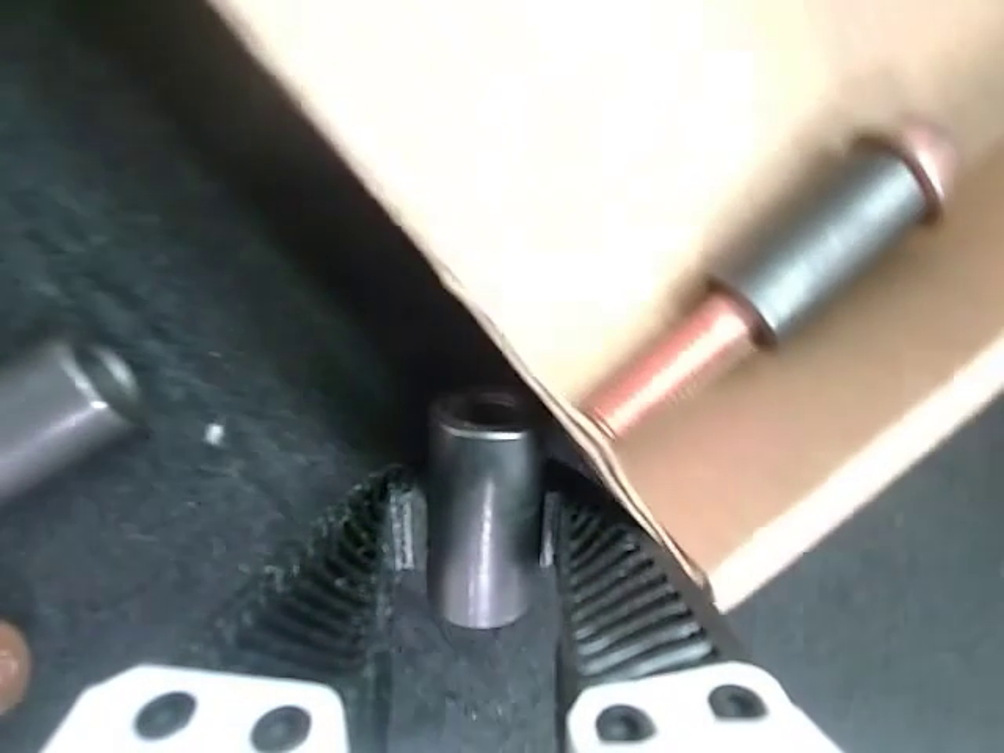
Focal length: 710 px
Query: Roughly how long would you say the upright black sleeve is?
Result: 1.6 inches
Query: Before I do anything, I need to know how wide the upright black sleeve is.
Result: 0.7 inches
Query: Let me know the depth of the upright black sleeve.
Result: 4.4 inches
